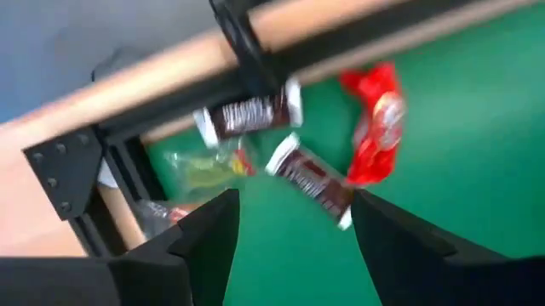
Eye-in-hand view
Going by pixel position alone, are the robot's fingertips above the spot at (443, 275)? Yes.
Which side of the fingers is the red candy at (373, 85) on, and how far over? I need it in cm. About 4.9 cm to the right, I think.
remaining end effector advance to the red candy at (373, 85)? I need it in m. It's 0.073 m.
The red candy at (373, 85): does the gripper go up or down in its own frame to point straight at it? Move up.
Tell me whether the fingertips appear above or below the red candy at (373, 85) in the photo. In the photo, the fingertips are below the red candy at (373, 85).
